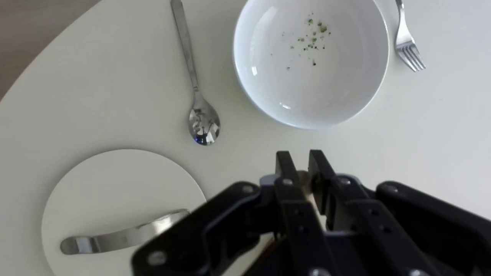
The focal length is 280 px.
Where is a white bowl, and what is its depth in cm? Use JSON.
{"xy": [311, 96], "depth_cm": 36.5}
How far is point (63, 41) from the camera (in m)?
0.339
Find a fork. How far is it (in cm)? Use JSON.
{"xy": [406, 49], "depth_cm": 37.7}
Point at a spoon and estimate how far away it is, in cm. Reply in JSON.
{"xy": [203, 124], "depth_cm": 34.3}
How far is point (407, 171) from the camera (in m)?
0.402
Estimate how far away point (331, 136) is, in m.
0.383
